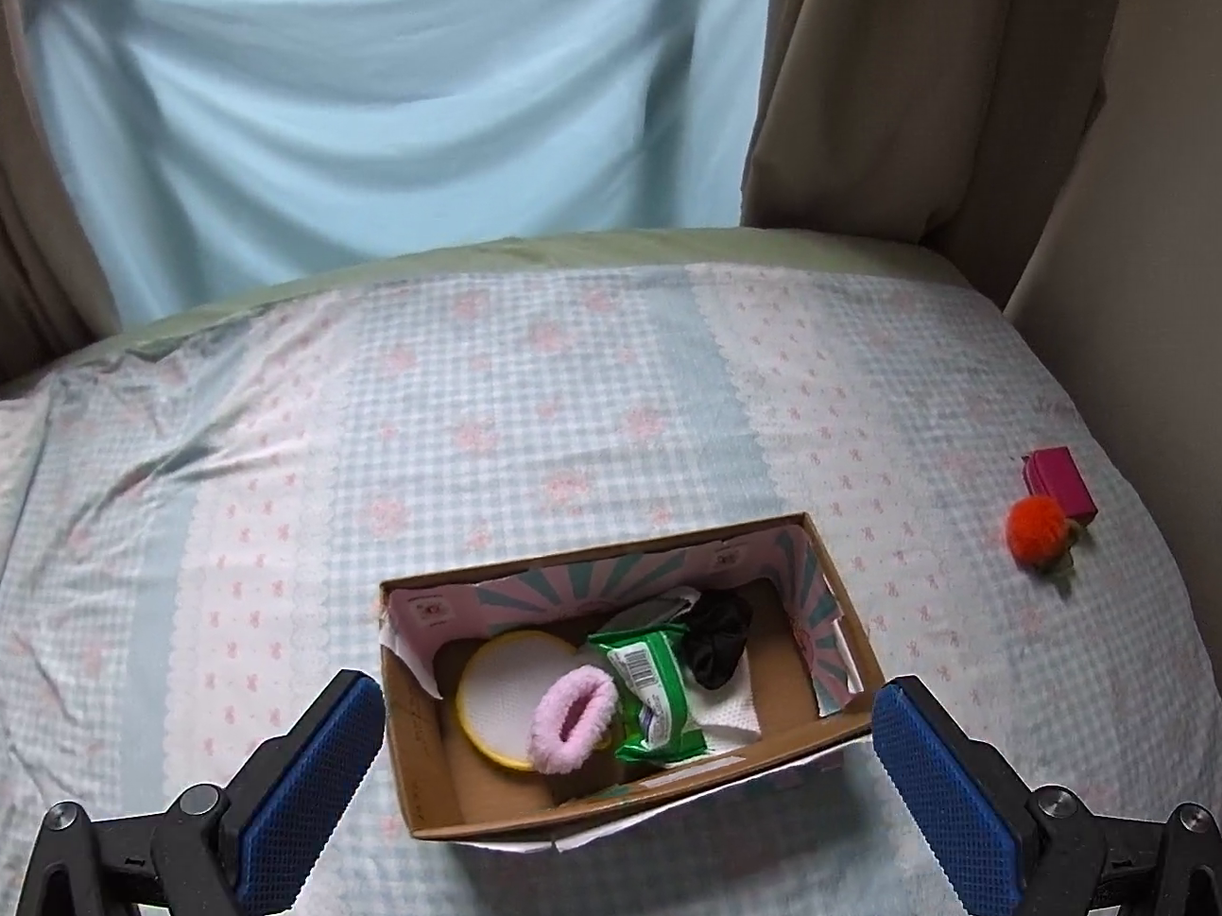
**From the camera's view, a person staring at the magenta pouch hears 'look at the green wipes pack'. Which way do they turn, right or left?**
left

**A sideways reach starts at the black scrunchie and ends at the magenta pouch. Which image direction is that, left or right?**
right

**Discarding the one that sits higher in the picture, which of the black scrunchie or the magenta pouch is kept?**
the black scrunchie

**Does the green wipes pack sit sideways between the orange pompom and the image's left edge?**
yes

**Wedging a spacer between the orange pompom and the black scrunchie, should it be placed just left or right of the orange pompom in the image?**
left

